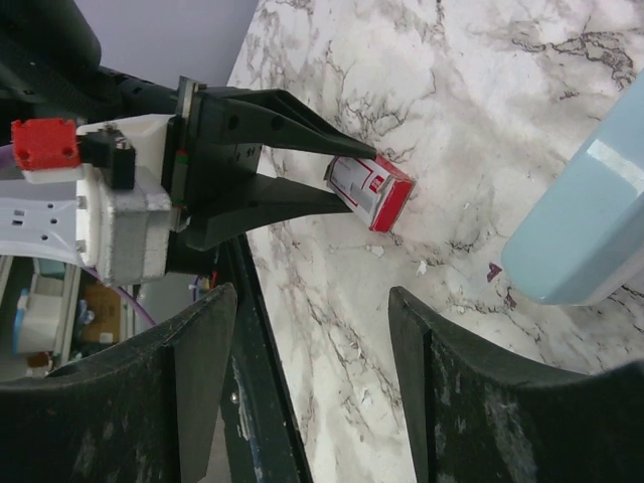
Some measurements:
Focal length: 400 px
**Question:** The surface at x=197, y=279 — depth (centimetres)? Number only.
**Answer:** 58.5

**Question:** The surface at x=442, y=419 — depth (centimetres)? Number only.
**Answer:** 8.2

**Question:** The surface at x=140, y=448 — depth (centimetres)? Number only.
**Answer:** 7.6

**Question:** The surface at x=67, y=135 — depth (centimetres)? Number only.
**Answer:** 13.6

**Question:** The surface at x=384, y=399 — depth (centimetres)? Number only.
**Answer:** 24.2

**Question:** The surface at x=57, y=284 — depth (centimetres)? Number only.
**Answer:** 219.9

